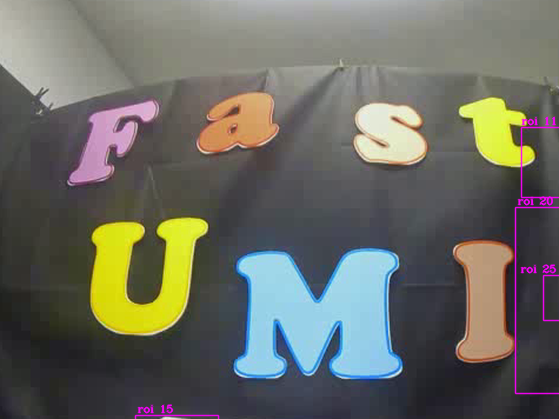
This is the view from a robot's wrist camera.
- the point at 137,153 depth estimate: 105 centimeters
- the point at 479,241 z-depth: 77 centimeters
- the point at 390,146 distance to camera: 92 centimeters
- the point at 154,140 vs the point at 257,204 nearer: the point at 257,204
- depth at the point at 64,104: 134 centimeters
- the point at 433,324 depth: 71 centimeters
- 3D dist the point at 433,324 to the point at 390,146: 50 centimeters
